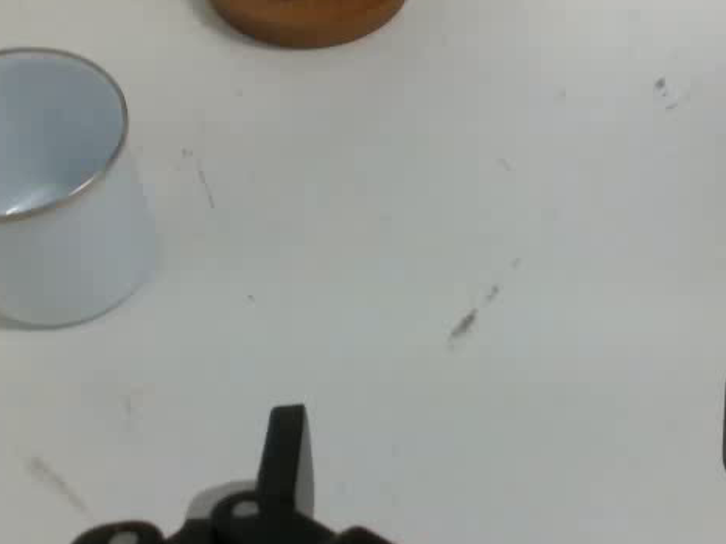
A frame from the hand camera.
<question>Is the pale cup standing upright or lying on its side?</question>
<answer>Standing upright</answer>
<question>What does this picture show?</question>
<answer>It shows a scuffed white surface seen from above, with a pale metal-rimmed cup at the left, part of a round brown object at the top and a black shape at the bottom edge.</answer>
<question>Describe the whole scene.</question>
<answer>A mostly bare white surface with dark scuffs and scratches fills the view. A pale cup with a metallic rim is cut off by the left edge, and the rounded edge of a brown, wood-like object shows at the top. Black parts poke in along the bottom, and a sliver of something dark is at the right edge.</answer>
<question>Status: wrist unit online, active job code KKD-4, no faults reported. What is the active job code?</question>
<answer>KKD-4</answer>
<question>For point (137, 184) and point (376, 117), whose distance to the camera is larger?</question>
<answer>Point (376, 117)</answer>
